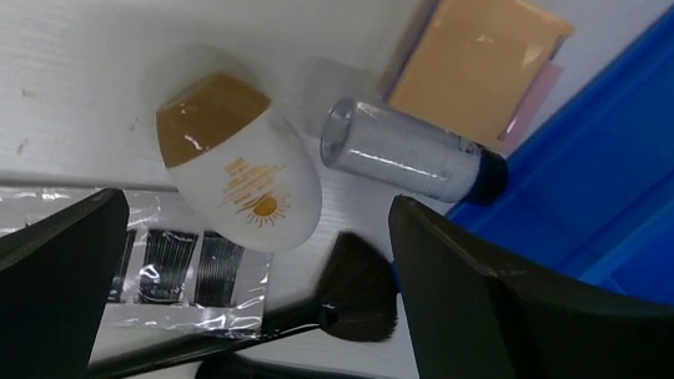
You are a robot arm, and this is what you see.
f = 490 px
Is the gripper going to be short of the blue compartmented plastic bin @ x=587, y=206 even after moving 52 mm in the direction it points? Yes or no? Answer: No.
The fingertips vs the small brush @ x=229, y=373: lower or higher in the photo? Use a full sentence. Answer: In the photo, the fingertips appear higher than the small brush @ x=229, y=373.
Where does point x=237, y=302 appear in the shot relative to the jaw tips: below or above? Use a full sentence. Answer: Point x=237, y=302 appears below the jaw tips in the shot.
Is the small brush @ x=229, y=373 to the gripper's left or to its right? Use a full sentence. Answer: Measured against the claw, the small brush @ x=229, y=373 lies left.
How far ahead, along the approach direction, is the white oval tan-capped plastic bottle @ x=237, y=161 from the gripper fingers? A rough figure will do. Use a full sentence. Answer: The white oval tan-capped plastic bottle @ x=237, y=161 lies ahead of the gripper tips, along the gripper axis, by 2 in.
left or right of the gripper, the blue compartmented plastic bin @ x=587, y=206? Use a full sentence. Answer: For alignment with the blue compartmented plastic bin @ x=587, y=206, the direction of travel is right.
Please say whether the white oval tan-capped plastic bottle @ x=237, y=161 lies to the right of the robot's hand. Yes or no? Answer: No.
